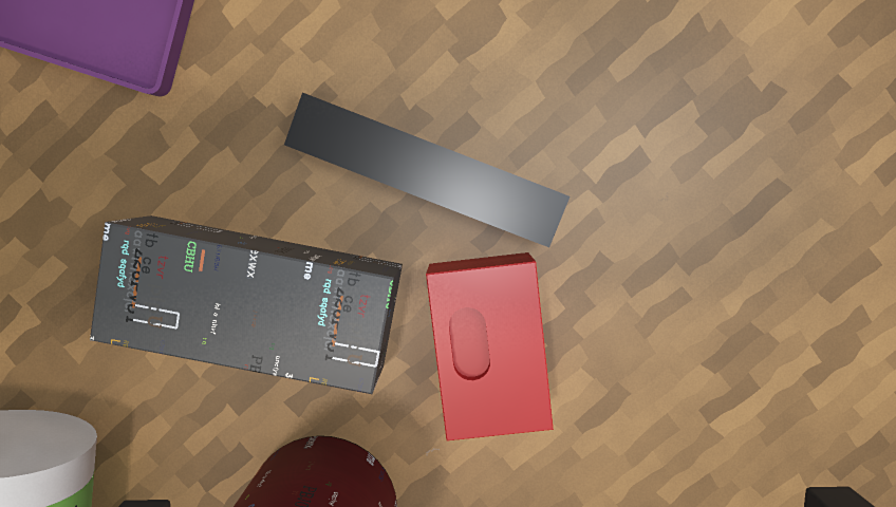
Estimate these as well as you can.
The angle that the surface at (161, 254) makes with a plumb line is 90 deg.
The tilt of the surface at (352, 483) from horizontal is 90 deg.
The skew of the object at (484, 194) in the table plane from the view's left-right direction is 21 deg.
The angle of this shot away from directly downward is 7 deg.
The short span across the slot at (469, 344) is 15 millimetres.
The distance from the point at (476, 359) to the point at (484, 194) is 66 millimetres.
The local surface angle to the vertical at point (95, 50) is 90 deg.
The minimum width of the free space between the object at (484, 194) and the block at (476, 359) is 6 millimetres.
